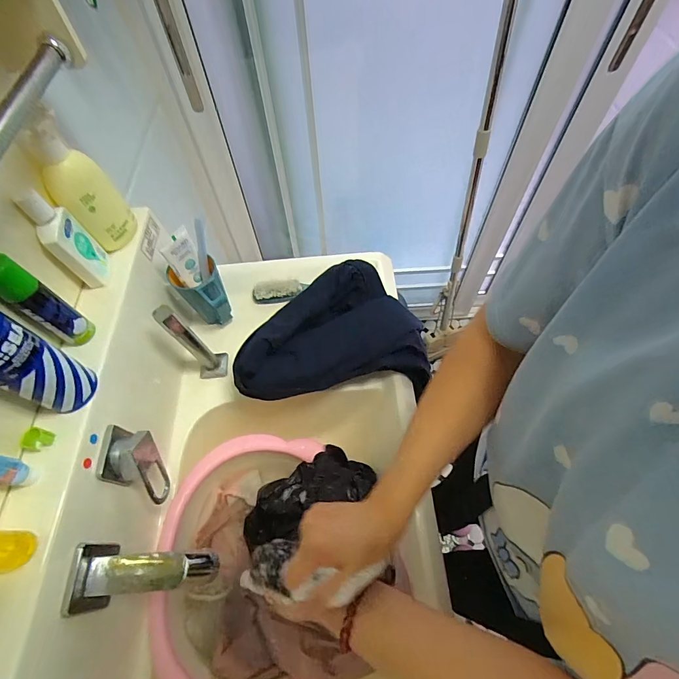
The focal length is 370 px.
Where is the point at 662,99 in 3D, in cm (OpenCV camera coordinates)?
(16.0, -11.9, 18.3)

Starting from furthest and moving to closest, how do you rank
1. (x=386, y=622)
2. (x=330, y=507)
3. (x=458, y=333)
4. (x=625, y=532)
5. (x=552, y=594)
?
(x=458, y=333) → (x=330, y=507) → (x=386, y=622) → (x=552, y=594) → (x=625, y=532)

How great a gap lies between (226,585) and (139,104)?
2.933ft

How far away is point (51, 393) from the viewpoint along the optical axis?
38.1cm

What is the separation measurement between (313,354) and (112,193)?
1.122 ft

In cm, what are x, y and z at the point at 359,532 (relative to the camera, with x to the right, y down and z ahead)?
(1.7, 16.9, 32.4)

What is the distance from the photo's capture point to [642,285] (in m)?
0.19

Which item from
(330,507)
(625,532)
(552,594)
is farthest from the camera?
(330,507)

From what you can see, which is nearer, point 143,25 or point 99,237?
point 99,237

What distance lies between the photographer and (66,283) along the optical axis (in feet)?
1.60

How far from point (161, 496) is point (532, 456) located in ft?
1.36

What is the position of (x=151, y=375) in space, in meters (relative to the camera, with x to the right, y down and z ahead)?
(-0.308, 0.059, 0.607)

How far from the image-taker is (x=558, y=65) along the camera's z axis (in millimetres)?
821

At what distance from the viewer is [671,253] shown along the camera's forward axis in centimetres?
18.1

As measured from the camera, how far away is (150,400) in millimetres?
607

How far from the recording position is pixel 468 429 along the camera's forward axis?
34.3 cm

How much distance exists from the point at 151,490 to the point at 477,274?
132.6 cm

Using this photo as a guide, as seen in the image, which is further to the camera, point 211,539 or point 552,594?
point 211,539

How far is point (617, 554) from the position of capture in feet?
0.67

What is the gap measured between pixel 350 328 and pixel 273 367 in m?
0.13

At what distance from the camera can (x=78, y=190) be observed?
445 millimetres

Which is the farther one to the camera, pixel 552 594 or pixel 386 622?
pixel 386 622

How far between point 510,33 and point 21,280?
89.9 cm
